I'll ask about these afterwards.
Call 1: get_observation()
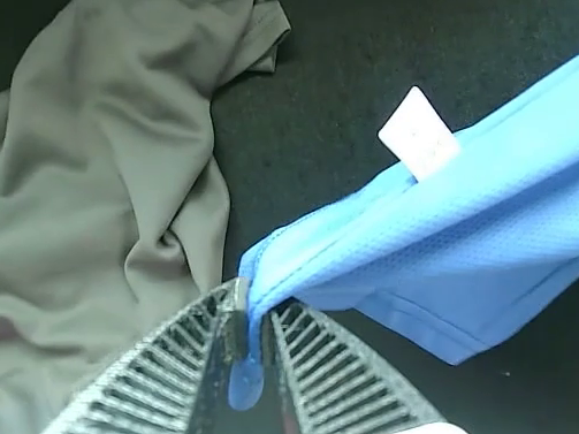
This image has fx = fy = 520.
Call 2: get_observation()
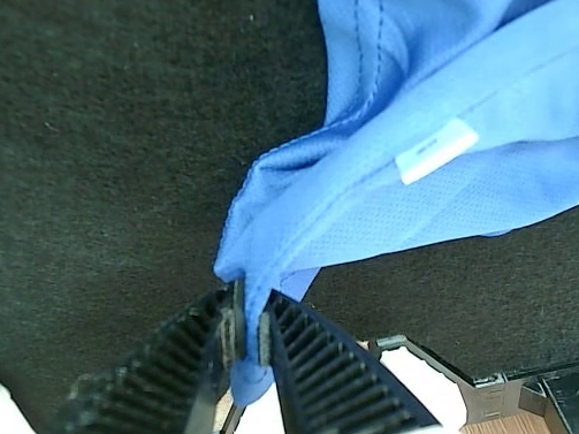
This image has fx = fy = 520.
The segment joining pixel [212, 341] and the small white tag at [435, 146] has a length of 3.0 inches.
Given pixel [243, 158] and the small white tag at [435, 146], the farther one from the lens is pixel [243, 158].
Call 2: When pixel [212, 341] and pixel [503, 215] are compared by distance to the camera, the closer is pixel [212, 341].
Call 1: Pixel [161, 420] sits 3.5 inches from the camera.
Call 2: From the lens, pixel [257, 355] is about 5.2 inches away.
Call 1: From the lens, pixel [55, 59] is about 13.7 inches away.
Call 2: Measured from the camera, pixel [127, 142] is 6.0 inches away.
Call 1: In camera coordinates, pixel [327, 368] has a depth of 4.0 inches.
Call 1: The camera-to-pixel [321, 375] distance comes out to 3.9 inches.
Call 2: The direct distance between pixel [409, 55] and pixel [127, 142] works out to 3.2 inches.
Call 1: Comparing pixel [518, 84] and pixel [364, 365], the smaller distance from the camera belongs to pixel [364, 365].
